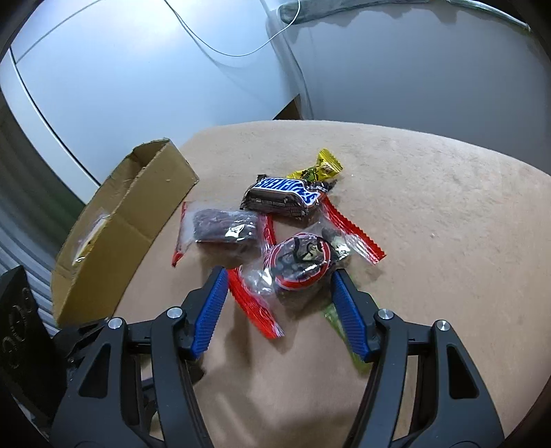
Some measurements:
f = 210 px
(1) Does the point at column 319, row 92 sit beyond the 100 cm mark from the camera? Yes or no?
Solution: no
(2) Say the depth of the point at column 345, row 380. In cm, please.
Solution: 8.4 cm
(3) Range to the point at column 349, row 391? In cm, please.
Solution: 7.9 cm
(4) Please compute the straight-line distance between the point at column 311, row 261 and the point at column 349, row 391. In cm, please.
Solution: 7.6 cm
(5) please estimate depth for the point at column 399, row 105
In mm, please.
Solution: 467 mm
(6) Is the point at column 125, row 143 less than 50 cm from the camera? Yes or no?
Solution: yes
